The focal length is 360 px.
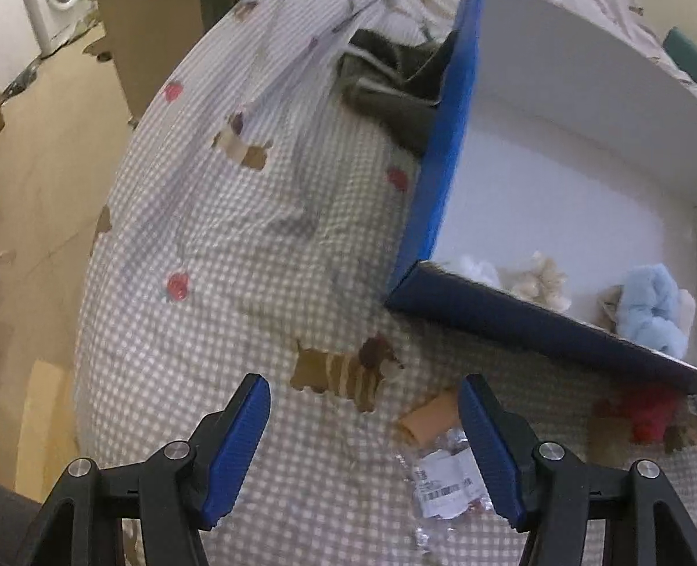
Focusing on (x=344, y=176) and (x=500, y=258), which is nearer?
(x=500, y=258)

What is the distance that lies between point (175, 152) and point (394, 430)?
259 mm

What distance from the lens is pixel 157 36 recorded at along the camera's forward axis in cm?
54.3

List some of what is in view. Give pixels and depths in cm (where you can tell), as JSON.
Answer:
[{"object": "floor", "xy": [54, 215]}, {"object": "small tan roll", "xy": [429, 418], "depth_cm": 19.0}, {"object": "label", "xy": [444, 482], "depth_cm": 16.5}, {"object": "dark grey cloth", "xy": [391, 82], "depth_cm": 31.7}]

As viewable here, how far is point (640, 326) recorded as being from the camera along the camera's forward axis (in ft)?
0.64

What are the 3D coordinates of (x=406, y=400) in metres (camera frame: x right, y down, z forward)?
(0.033, 0.068, 0.199)

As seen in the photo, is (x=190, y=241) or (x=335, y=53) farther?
(x=335, y=53)

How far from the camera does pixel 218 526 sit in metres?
0.14

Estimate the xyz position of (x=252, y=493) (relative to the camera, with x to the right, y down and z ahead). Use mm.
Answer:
(-50, 108, 156)

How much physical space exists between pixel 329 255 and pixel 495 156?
0.535ft

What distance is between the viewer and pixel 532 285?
0.719ft

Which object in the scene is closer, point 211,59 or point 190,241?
point 190,241

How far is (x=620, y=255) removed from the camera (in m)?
0.25

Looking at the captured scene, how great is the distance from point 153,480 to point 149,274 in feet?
0.64

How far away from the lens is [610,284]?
24.3 cm

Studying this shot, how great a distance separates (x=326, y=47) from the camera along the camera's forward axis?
34.5cm

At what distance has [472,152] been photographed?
0.883ft

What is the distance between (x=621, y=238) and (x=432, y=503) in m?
0.27
